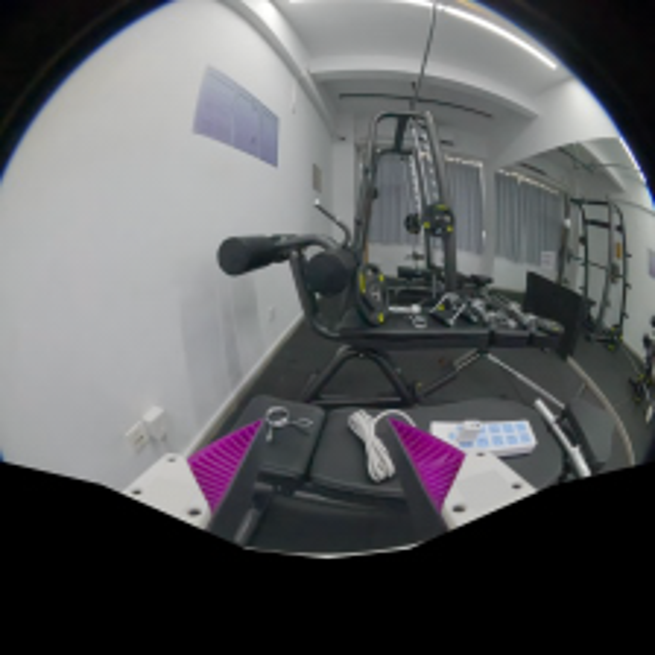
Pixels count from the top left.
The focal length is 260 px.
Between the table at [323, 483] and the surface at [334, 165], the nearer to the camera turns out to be the table at [323, 483].
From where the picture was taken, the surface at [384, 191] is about 3955mm away.
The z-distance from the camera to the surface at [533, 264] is 3717mm.
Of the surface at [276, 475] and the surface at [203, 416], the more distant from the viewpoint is the surface at [203, 416].
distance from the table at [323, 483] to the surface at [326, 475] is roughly 21mm
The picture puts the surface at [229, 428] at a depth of 1216mm.
